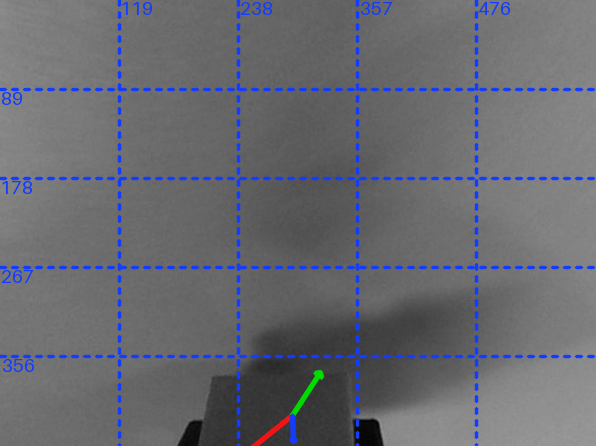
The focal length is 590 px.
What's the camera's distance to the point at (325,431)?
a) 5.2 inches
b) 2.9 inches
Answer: a
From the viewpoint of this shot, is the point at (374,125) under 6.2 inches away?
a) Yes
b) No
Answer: a
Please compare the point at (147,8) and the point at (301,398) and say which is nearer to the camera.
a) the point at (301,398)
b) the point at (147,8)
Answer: b
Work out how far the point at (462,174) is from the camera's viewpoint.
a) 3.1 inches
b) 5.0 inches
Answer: b
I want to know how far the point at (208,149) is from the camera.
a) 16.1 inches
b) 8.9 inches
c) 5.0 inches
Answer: c
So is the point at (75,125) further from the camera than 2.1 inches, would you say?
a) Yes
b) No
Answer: a
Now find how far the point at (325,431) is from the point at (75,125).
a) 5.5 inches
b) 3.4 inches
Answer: b
